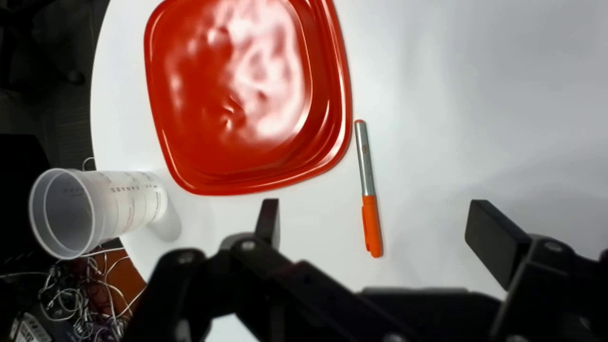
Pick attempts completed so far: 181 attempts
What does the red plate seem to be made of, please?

The red plate seems to be made of shiny plastic.

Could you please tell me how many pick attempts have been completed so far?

So far, 181 pick attempts have been completed.

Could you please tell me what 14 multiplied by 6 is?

14 multiplied by 6 is 84.

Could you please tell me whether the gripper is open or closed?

It is open.

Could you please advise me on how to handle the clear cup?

Please grip it gently around its sides, as squeezing too hard could crush it.

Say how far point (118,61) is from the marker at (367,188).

358 millimetres

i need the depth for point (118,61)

451 millimetres

